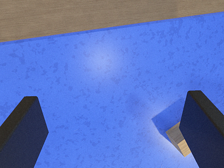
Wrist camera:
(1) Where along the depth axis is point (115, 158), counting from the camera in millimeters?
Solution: 230 millimetres.
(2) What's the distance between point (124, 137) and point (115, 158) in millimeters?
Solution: 35 millimetres.
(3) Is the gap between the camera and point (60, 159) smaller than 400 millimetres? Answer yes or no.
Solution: Yes.
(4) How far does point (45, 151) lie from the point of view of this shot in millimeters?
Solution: 196 millimetres.
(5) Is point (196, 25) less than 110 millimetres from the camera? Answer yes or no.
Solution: No.
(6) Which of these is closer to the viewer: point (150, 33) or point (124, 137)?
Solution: Point (150, 33).
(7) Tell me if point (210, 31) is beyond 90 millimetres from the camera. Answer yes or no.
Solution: Yes.
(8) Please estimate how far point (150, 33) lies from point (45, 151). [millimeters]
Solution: 188 millimetres.
